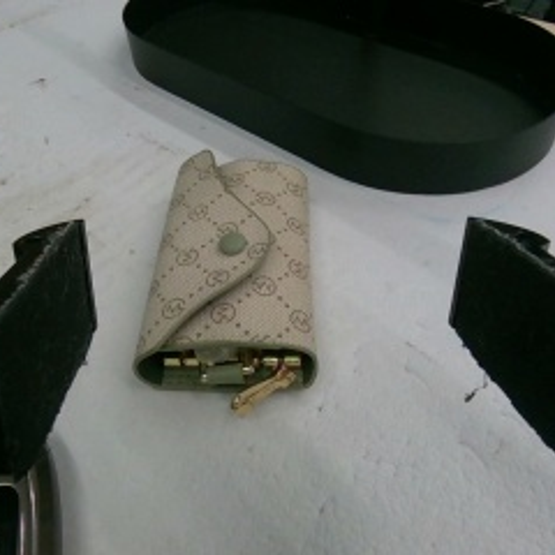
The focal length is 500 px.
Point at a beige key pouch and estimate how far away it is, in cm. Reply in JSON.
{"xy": [230, 278], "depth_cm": 17.5}
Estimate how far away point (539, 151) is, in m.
0.24
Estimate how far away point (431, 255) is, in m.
0.22
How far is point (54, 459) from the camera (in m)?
0.17
